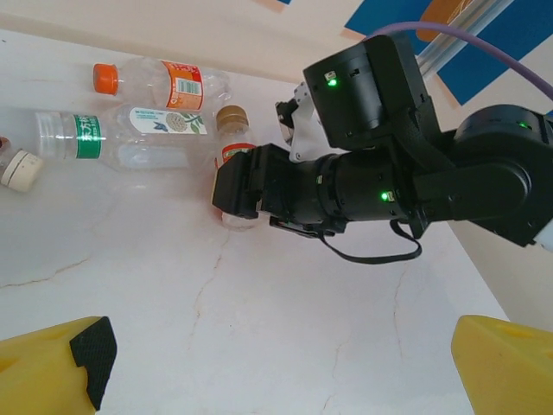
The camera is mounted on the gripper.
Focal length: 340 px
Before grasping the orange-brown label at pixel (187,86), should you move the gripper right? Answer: no
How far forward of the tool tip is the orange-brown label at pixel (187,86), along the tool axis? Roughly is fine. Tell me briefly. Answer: Around 35cm to go.
